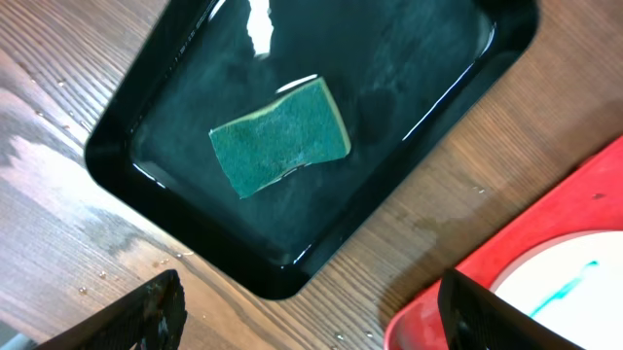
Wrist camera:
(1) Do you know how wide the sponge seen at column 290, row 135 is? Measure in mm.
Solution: 48mm
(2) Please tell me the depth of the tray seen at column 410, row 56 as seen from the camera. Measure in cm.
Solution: 22.7cm
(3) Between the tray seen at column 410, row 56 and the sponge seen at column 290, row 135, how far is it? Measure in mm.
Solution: 103mm
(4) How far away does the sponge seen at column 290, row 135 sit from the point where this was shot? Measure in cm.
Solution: 22.0cm
